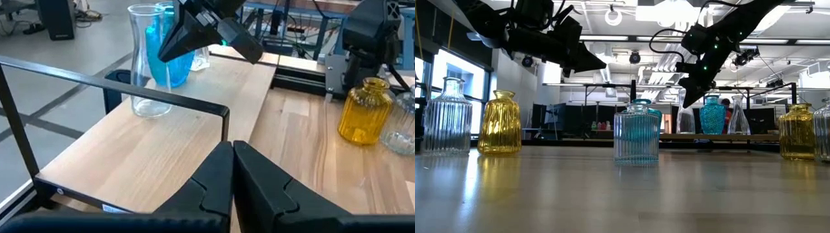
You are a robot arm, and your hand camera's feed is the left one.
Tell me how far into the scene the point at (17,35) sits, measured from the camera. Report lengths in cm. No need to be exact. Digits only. 321
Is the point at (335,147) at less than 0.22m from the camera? no
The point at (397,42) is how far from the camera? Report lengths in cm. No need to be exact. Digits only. 51
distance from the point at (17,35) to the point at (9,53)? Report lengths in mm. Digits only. 521
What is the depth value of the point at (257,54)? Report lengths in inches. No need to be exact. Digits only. 12
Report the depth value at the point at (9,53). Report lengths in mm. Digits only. 2817
